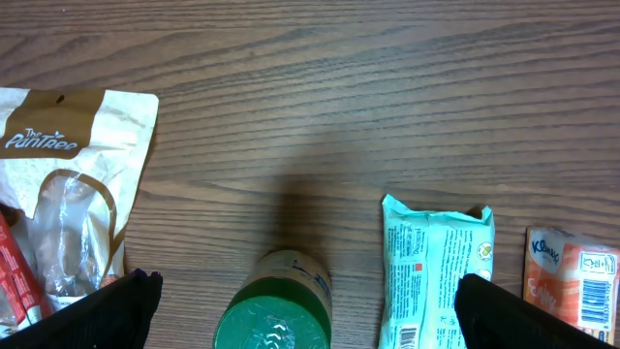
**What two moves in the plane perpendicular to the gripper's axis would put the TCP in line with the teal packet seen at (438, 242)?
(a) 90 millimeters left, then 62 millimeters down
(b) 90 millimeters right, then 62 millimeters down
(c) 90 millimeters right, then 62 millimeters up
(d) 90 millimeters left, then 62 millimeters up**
b

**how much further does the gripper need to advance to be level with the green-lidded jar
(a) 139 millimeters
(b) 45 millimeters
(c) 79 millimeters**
b

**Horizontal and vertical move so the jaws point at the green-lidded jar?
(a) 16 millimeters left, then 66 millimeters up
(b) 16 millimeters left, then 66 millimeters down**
b

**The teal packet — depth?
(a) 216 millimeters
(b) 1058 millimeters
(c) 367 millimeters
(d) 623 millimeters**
a

